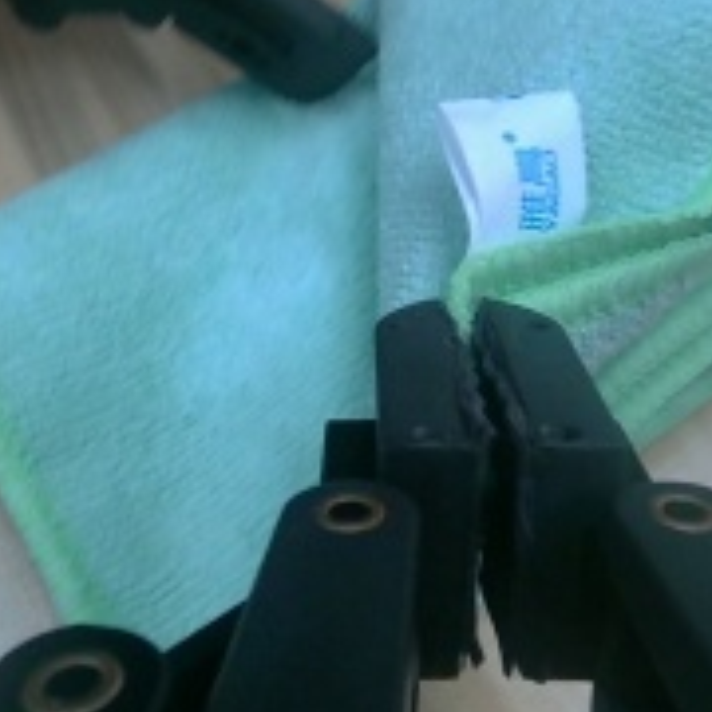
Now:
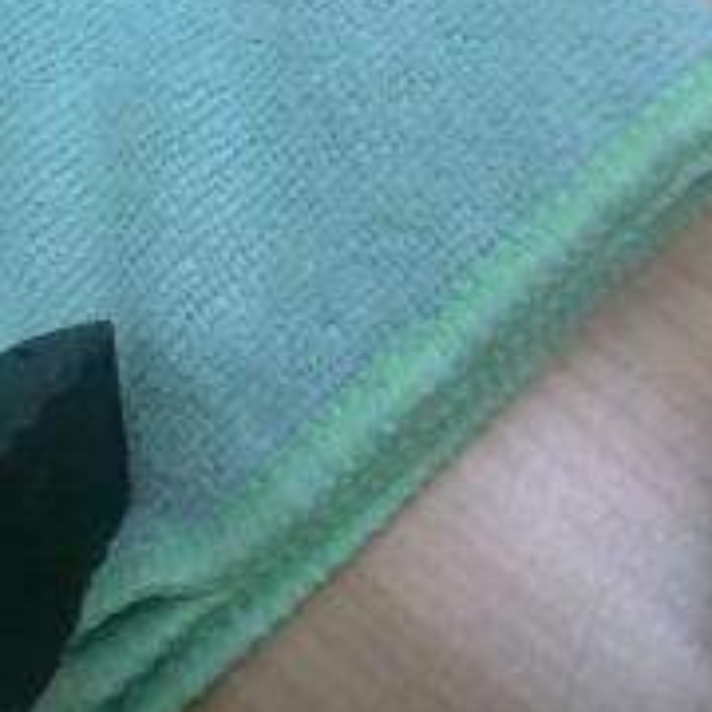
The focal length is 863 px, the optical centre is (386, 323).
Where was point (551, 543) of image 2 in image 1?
hidden
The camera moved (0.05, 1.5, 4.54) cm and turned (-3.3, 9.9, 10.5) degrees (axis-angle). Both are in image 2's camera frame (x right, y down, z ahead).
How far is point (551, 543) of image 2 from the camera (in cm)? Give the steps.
In image 1: hidden, so can't triangulate
Depth: about 10.0 cm
